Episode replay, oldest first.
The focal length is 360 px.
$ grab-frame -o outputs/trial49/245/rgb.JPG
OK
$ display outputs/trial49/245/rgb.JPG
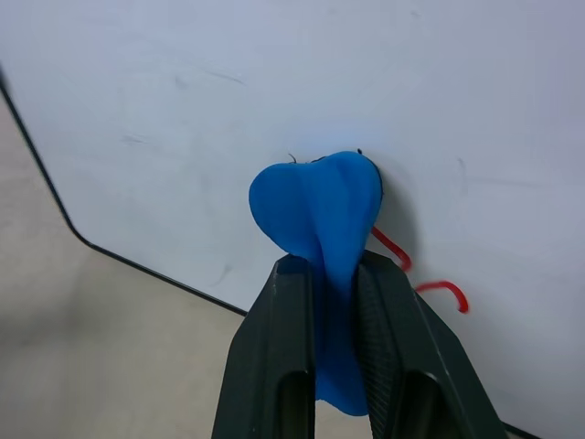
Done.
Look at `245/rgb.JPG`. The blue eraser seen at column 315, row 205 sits ninety millimetres from the camera.
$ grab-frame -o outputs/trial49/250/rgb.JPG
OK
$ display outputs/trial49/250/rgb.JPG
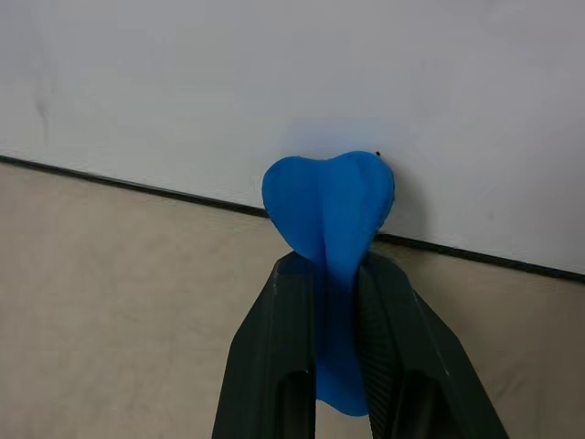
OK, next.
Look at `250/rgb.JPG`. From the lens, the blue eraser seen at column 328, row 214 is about ninety-two millimetres away.
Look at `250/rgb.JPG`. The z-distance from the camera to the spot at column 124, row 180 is one hundred twenty-seven millimetres.
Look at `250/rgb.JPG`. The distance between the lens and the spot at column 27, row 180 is one hundred thirty-eight millimetres.
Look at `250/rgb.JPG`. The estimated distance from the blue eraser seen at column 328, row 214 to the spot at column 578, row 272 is seventy-four millimetres.
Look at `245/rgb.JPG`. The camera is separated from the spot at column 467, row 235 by ninety-six millimetres.
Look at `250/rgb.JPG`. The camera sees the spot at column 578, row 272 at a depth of one hundred one millimetres.
